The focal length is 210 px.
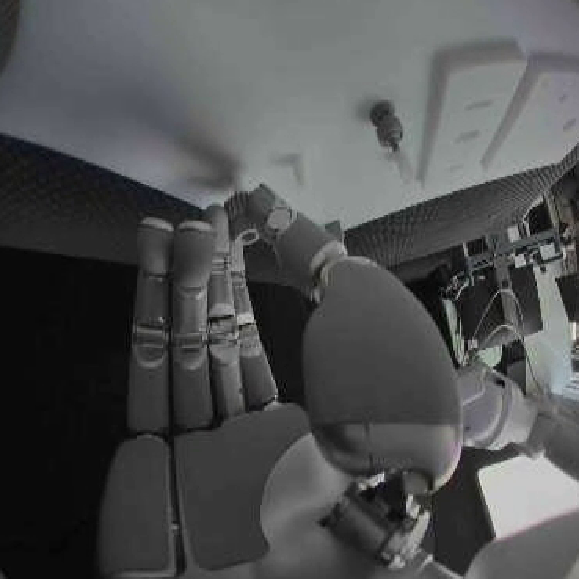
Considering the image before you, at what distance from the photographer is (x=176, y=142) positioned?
85 mm

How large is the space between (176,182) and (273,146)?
62 mm

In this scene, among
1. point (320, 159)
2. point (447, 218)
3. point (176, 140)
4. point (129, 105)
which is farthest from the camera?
point (447, 218)

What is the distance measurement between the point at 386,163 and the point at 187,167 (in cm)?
13.3

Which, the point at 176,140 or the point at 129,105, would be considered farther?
the point at 176,140

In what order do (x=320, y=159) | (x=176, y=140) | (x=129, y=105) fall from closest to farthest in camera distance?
(x=129, y=105), (x=176, y=140), (x=320, y=159)

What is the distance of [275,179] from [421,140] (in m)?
0.101

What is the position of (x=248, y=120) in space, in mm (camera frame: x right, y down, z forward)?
(-19, -64, 86)

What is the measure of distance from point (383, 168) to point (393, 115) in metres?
0.057

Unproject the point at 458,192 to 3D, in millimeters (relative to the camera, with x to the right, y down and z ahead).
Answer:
(202, -91, 194)

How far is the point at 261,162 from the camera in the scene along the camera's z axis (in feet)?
0.379

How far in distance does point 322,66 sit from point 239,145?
0.175 ft

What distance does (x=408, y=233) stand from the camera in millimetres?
318

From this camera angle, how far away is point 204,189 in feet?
0.411

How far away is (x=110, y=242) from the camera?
5.99 inches

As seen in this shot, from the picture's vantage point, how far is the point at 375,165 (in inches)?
5.33

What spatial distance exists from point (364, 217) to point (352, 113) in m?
0.141

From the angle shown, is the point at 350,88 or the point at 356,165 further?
the point at 356,165

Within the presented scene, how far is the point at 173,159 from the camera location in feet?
0.310

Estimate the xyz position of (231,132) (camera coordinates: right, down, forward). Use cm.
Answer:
(-2.8, -6.2, 9.0)

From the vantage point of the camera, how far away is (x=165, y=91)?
0.197ft

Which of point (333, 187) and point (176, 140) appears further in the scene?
point (333, 187)

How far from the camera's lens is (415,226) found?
0.964 feet
